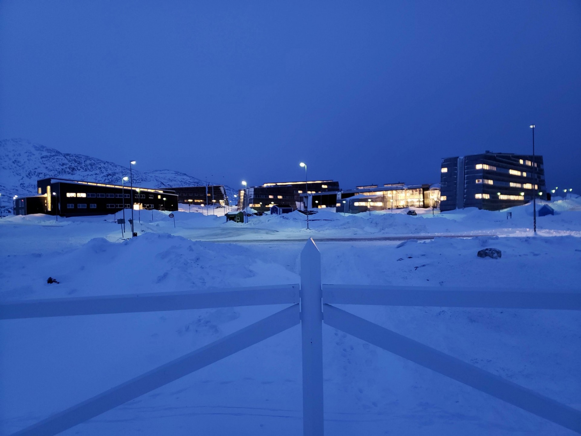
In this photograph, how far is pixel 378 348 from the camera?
6.18m

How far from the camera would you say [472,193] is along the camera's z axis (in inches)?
2329

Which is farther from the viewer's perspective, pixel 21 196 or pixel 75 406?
pixel 21 196

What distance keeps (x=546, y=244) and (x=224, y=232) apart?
27.4 metres

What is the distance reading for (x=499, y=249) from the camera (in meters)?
11.7

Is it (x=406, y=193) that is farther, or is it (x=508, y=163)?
(x=406, y=193)

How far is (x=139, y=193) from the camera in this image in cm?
7725

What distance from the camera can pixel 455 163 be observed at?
6162 centimetres

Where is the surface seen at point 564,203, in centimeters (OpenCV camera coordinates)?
(5537, -285, 5878)

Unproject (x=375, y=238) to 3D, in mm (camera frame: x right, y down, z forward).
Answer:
(6965, 1676, 23844)

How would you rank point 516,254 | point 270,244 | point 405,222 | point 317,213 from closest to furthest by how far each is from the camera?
point 516,254, point 270,244, point 405,222, point 317,213

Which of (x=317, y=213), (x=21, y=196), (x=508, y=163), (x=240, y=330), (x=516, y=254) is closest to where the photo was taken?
(x=240, y=330)

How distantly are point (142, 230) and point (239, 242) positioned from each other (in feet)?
58.5

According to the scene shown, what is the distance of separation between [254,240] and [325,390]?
64.9ft

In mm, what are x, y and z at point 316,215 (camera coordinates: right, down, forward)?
(4467, -387, 49594)

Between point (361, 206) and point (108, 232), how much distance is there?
55407 mm

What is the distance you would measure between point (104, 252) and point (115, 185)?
2809 inches

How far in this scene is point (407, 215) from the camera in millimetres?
33438

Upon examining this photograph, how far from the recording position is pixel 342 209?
258 feet

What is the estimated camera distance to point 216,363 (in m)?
5.23

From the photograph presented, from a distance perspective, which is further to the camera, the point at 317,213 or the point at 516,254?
the point at 317,213

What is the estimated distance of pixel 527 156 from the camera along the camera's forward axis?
66562 millimetres

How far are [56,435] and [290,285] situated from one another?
3605mm
